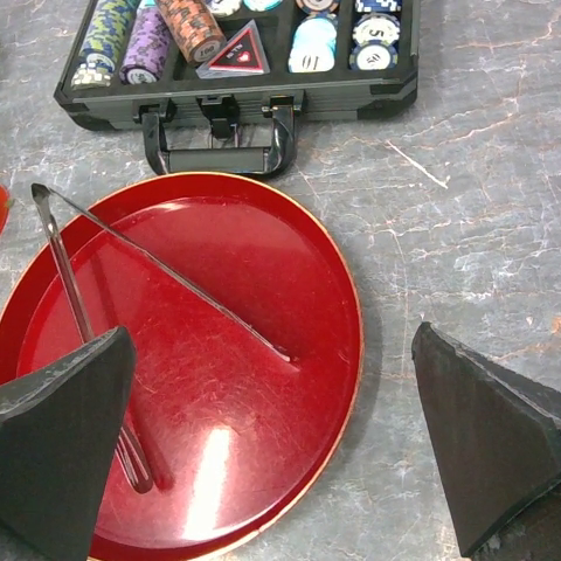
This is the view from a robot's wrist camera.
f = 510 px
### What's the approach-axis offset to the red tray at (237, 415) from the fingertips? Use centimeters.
7.5

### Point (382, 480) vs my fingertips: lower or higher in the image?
lower

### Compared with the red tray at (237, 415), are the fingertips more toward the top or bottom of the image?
top

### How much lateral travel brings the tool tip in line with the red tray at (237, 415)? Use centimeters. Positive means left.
+2.8

